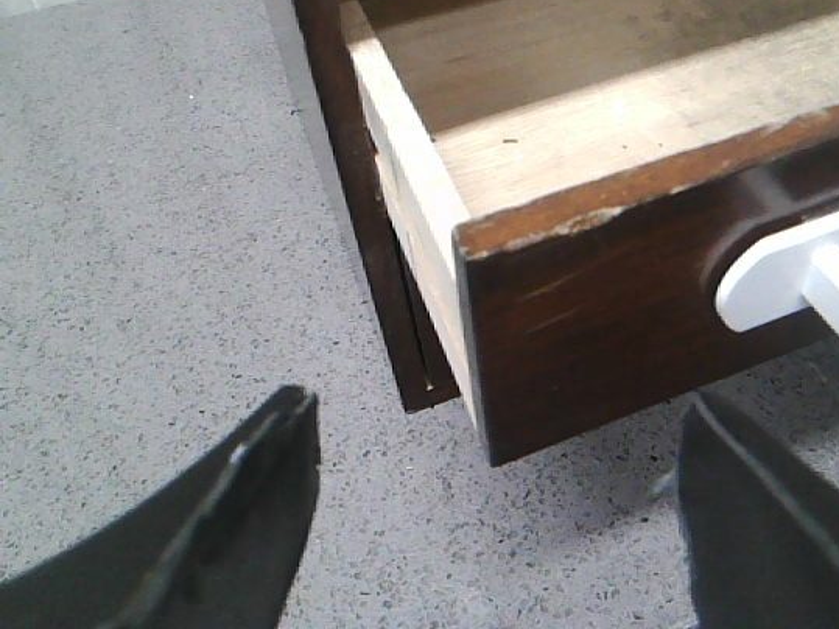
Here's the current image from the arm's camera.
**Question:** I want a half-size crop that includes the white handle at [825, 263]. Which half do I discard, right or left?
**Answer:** Left

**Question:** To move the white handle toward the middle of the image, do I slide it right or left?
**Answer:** Left

